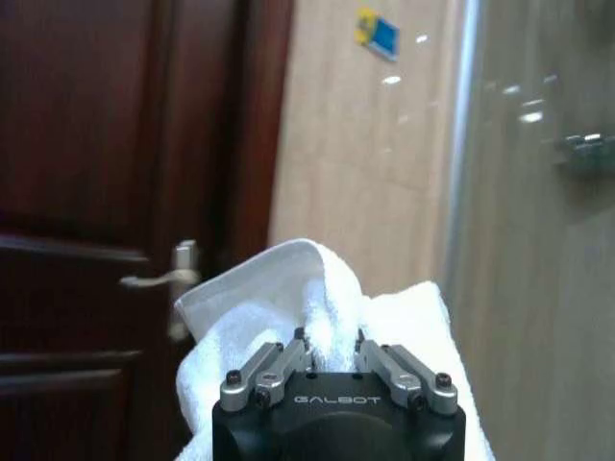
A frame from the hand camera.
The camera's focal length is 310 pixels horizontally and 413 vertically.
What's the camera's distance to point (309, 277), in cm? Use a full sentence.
The estimated depth of point (309, 277) from the camera is 20.7 centimeters.
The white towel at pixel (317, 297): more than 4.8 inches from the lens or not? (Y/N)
Y.
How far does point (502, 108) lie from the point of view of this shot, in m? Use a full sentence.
The z-distance from the camera to point (502, 108) is 0.988 meters.
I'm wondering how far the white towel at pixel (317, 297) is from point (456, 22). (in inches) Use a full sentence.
The actual distance between point (456, 22) and the white towel at pixel (317, 297) is close to 34.9 inches.
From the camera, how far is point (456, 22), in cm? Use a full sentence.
From the viewpoint of this photo, point (456, 22) is 85.0 centimeters away.
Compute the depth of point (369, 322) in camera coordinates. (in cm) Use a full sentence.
Point (369, 322) is at a depth of 19.5 centimeters.
